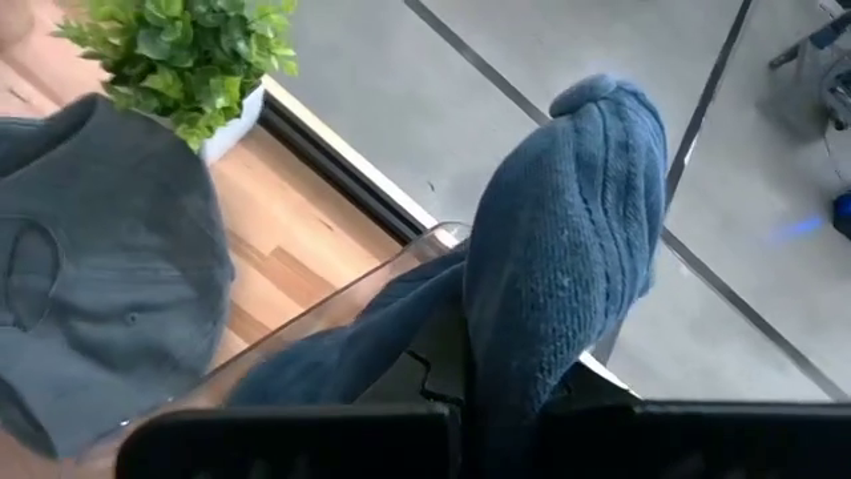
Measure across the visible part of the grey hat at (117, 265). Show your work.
True size ≈ 17.1 cm
Edge pixels: (117, 111), (117, 426)
Size in pixels = 426 - 111 = 315 px
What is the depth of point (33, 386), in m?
0.213
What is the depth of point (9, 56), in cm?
31.1
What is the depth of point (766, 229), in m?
2.254
